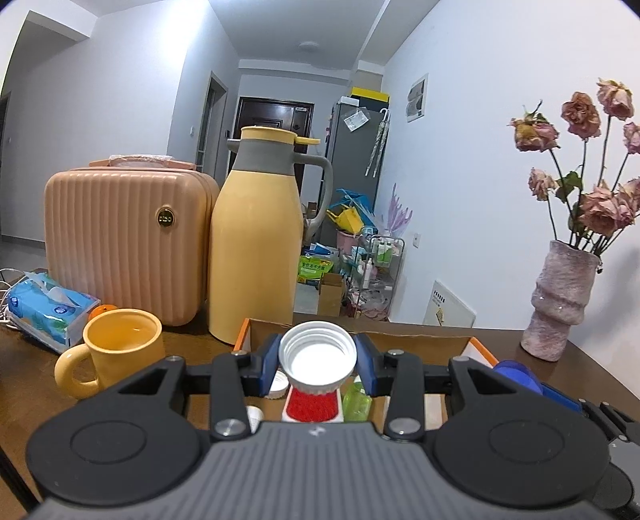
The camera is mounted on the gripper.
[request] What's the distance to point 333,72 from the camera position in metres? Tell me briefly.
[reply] 3.8 m or so.
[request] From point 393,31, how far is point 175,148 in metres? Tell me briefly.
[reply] approx 2.4 m
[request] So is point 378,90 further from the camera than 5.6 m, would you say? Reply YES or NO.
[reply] NO
